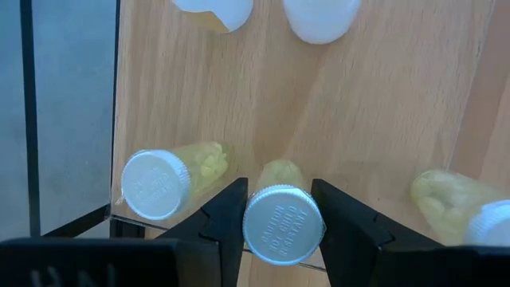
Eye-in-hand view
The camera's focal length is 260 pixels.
[request] The white ribbed cap @ (488, 231) is where the yellowish bottle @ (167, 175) has to end up. Which way does it move, left or right?
[A] left
[B] right
[reply] B
[request] The yellowish bottle stays where it is. Does the white ribbed cap @ (488, 231) need to move up or down in the image to get there?
[A] up
[B] down
[reply] A
